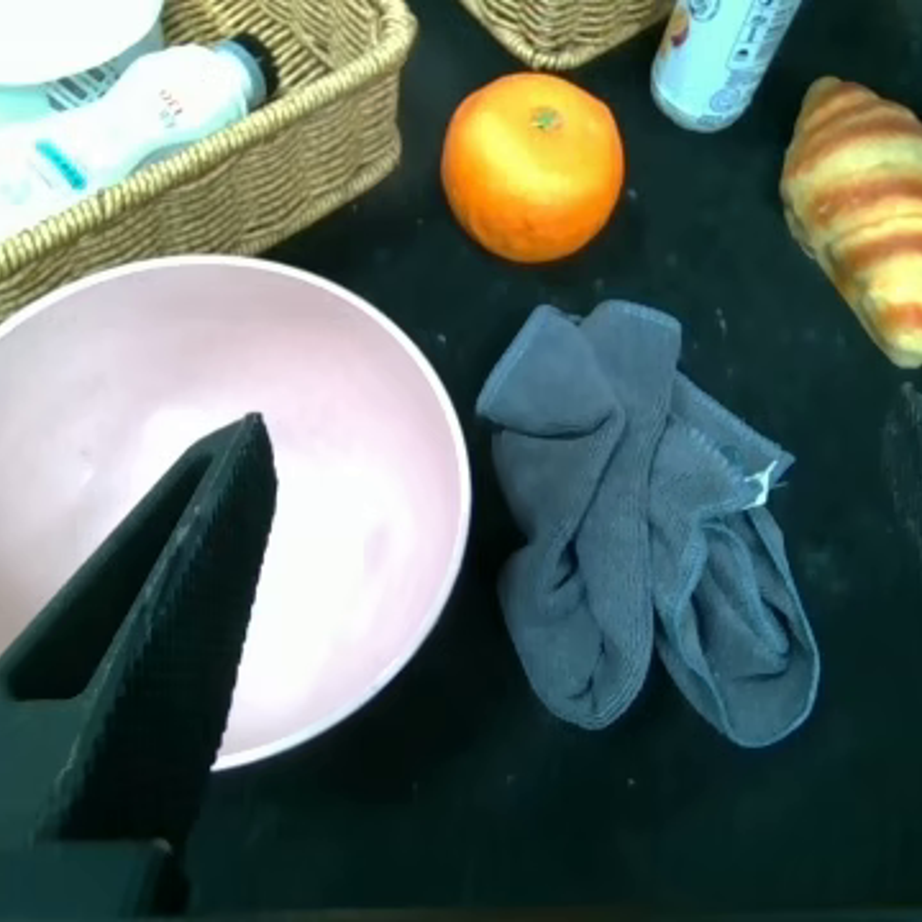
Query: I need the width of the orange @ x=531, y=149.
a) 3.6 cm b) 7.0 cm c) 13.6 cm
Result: b
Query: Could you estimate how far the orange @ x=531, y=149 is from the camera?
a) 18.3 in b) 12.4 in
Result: b
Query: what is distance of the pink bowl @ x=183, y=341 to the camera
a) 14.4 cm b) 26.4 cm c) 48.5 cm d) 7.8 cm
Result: b
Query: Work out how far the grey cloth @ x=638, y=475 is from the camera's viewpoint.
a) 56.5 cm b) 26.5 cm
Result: b
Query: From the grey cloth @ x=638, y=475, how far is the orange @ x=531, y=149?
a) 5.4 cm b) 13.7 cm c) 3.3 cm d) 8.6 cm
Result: b
